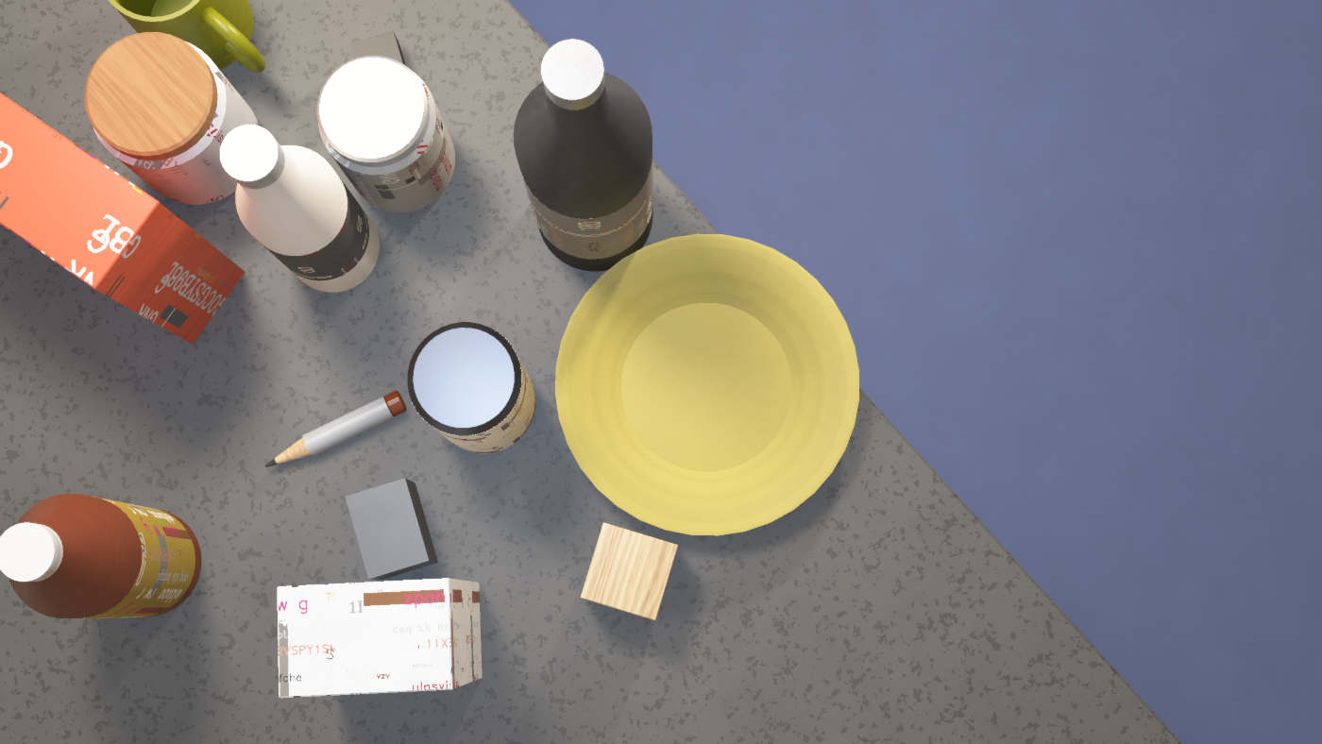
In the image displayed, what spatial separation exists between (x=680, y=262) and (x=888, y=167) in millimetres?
856

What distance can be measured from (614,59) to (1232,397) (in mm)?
783

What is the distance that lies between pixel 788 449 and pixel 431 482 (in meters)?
0.229

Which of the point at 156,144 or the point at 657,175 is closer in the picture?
the point at 156,144

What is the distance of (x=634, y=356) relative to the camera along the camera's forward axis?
1.087 meters

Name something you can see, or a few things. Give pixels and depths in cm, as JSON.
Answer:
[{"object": "jar", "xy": [166, 114], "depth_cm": 99.4}, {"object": "bottle", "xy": [99, 558], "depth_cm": 90.7}]

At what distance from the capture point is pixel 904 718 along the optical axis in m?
1.060

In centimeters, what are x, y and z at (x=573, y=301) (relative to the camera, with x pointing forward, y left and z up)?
(109.6, 5.7, 4.6)

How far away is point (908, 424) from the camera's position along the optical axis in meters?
1.849

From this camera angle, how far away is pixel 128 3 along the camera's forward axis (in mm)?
1071

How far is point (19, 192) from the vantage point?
908 millimetres

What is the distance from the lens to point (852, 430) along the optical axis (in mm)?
1063

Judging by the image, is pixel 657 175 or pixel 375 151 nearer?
pixel 375 151

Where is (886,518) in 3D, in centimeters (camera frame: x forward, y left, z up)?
(107.7, -14.4, -9.4)

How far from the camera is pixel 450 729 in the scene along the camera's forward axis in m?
1.059

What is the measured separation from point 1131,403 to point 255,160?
123.0 cm

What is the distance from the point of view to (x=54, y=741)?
1.057 m

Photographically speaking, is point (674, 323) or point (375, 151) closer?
point (375, 151)
